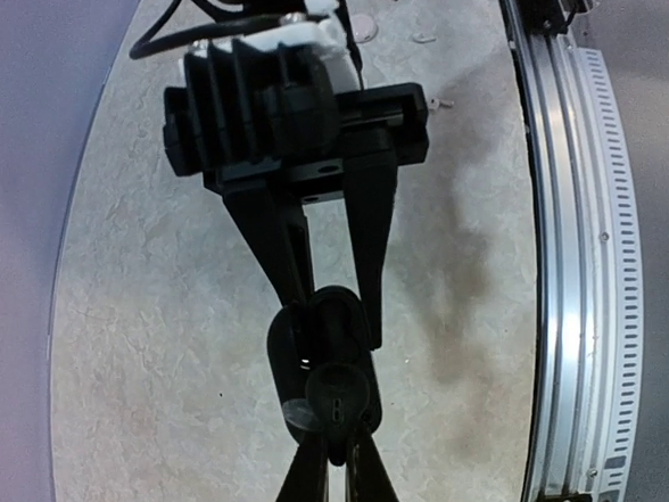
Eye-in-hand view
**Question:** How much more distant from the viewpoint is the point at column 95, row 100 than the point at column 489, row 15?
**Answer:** 0.15 meters

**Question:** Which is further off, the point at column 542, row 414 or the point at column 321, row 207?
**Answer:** the point at column 321, row 207

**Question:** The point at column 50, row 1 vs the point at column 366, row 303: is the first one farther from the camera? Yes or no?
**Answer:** yes

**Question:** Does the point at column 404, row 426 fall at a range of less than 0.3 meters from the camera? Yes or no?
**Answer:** no

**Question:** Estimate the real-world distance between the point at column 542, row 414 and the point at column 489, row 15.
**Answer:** 0.54 meters

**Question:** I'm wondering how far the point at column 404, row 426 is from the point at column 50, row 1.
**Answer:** 0.85 meters

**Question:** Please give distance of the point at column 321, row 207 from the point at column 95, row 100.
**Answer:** 0.53 meters

